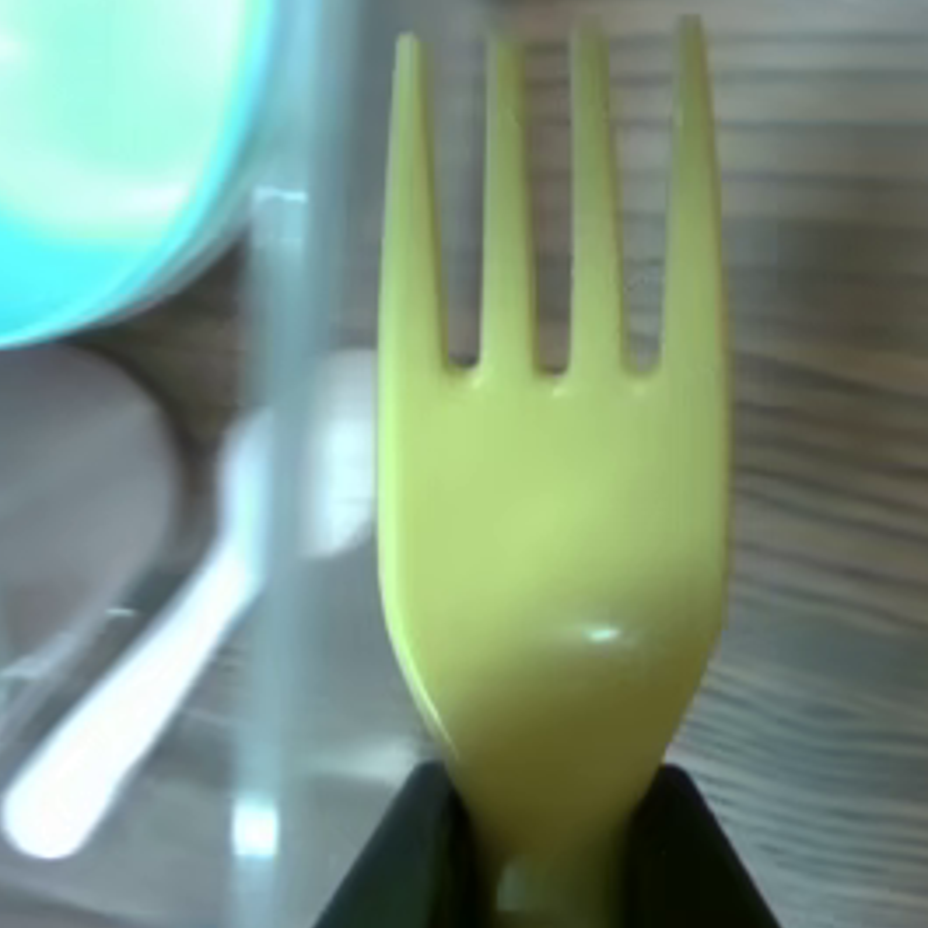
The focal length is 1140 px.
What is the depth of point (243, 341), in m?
0.24
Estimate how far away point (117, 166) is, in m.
0.21
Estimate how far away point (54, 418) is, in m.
0.21
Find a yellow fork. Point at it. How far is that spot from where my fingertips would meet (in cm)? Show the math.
Where the fingertips would meet: at (541, 832), depth ≈ 9.5 cm
Yellow fork: at (558, 474), depth ≈ 8.5 cm
Forward = object depth − fingertip depth = 8.5 − 9.5 = -1.0 cm
Right of the fingertips ≈ 0.1 cm
Down from the fingertips ≈ -3.0 cm
Distance = √(forward² + right² + down²) = √((-1.0)² + 0.1² + (-3.0)²) = 3.2 cm
